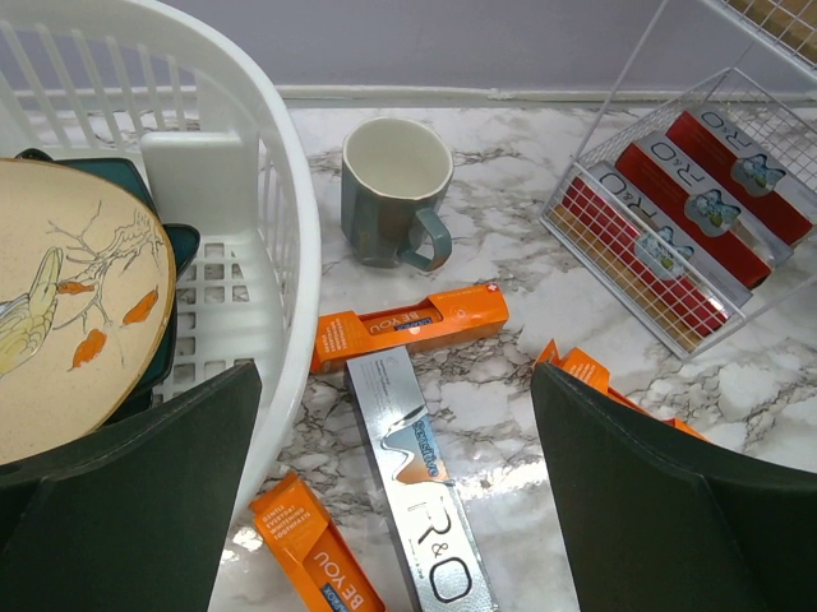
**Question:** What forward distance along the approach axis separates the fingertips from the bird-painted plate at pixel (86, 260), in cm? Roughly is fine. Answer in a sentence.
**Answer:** Along the gripper's pointing direction, the bird-painted plate at pixel (86, 260) lies ahead of the fingertips by 16 cm.

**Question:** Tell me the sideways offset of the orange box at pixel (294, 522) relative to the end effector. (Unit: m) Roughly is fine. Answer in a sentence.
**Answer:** The lateral shift required before the jaws line up with the orange box at pixel (294, 522) is 0.07 m to the left.

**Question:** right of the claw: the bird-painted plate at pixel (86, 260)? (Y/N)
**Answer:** N.

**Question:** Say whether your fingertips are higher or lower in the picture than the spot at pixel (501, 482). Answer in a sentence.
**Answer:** In the picture, the fingertips appear higher than the spot at pixel (501, 482).

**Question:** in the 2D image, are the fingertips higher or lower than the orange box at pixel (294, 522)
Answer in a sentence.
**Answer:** In the 2D image, the fingertips appear higher than the orange box at pixel (294, 522).

